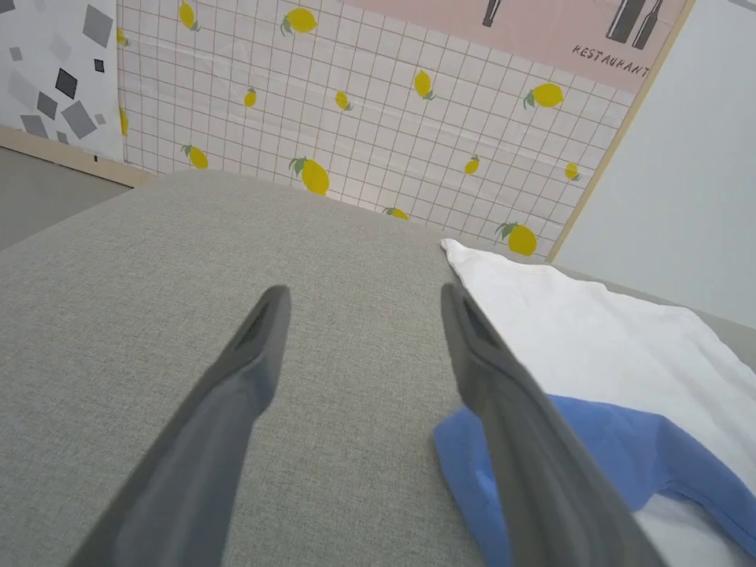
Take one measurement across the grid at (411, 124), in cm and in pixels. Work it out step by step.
Real size ≈ 126.2 cm
Endpoints: (118, 58), (597, 166)
Size in the image = √((597 - 118)² + (166 - 58)²) = 491 px
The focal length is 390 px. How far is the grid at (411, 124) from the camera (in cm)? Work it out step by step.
Depth = focal length × real size / size in the image = 390 × 126.2 / 491 = 100.2 cm
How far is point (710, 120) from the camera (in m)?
0.955
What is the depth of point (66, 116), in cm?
111.2
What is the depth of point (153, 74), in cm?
101.1
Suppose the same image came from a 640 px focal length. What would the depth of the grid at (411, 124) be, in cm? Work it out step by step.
Depth = focal length × real size / size in the image = 640 × 126.2 / 491 = 164.5 cm
